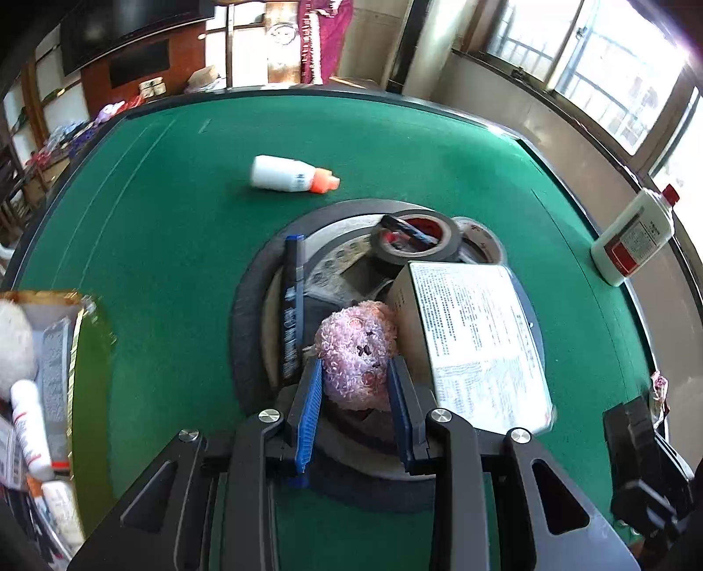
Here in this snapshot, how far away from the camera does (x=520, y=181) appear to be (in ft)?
1.044

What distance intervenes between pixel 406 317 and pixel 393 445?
69 mm

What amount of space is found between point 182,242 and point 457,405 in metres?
0.201

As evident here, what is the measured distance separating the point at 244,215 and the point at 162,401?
14.3 centimetres

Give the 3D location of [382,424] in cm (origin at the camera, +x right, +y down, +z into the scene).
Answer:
(1.5, 6.7, 13.1)

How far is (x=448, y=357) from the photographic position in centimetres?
11.2

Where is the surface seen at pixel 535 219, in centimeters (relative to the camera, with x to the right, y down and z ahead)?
(22.7, -9.8, 27.1)

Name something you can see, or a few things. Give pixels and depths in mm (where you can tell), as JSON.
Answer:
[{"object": "round metal hub", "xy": [338, 263], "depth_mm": 180}, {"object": "clear tape roll", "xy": [481, 241]}]

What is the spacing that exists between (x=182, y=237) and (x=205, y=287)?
0.171ft

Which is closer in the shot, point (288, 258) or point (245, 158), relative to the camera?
point (288, 258)

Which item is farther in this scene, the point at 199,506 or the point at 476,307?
the point at 476,307

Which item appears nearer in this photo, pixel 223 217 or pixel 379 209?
pixel 223 217

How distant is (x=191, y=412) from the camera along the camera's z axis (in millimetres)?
117

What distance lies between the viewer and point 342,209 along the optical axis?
207 millimetres

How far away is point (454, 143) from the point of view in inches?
12.83

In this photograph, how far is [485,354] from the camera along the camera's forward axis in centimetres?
11.4

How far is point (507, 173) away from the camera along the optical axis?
31.8cm

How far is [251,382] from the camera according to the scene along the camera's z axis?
13.3 centimetres
